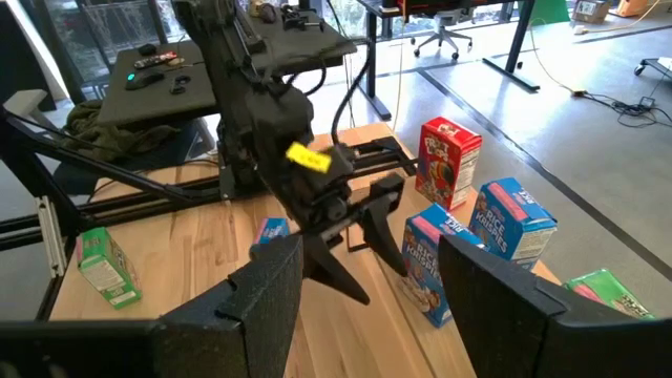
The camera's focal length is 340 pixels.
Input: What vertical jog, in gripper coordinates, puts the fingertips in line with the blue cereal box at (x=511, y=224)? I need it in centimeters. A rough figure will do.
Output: 10 down
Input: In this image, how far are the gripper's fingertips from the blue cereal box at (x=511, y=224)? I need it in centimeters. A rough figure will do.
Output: 28
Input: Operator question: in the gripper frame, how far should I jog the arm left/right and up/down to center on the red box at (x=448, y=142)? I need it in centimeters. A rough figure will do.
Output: 13 to the right, 4 down
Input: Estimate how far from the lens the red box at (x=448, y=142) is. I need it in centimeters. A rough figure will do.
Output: 45
